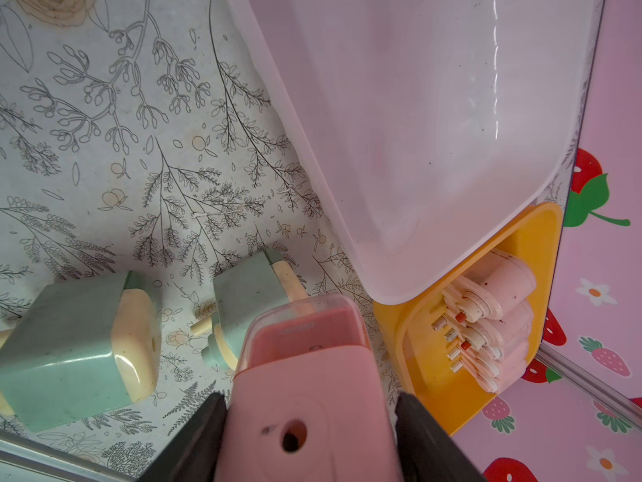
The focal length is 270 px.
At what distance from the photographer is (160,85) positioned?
173 mm

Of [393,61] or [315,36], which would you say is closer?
[315,36]

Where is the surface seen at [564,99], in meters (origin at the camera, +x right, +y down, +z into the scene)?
(0.221, -0.120, 0.254)

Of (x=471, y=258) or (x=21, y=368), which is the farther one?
(x=471, y=258)

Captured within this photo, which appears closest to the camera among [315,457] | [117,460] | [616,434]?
[315,457]

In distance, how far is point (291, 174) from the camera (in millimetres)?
234

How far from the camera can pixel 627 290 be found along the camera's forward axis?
488 mm

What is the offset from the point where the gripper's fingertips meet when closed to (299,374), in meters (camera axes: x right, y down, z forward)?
(-0.005, -0.014, -0.010)

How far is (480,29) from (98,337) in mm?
375

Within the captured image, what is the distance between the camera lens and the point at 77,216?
0.178 meters

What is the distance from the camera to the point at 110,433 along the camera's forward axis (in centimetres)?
24.9

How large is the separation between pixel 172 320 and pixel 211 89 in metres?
0.181

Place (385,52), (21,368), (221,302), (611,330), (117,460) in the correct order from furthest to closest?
(611,330) > (117,460) > (385,52) > (221,302) > (21,368)

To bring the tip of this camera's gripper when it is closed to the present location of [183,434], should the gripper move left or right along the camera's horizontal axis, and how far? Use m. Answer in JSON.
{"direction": "left", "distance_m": 0.035}

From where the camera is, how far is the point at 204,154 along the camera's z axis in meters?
0.198

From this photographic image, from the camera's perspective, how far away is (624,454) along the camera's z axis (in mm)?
591

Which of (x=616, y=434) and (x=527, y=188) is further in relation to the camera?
(x=616, y=434)

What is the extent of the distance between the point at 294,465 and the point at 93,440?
11.70 inches

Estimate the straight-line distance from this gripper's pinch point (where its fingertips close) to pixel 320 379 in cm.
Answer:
1.8

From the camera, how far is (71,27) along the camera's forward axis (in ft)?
0.482

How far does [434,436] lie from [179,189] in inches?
8.09

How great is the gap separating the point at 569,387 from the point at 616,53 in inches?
28.15

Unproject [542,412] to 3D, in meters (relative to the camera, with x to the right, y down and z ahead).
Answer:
(0.564, 0.408, 0.682)

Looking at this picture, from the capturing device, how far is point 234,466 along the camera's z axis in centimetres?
7.2

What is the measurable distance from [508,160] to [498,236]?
9.0 centimetres

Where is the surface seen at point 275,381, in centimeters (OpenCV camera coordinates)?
(-1.4, 4.2, 8.3)

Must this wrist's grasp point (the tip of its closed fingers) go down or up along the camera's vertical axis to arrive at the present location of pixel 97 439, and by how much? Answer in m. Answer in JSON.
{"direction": "down", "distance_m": 0.124}
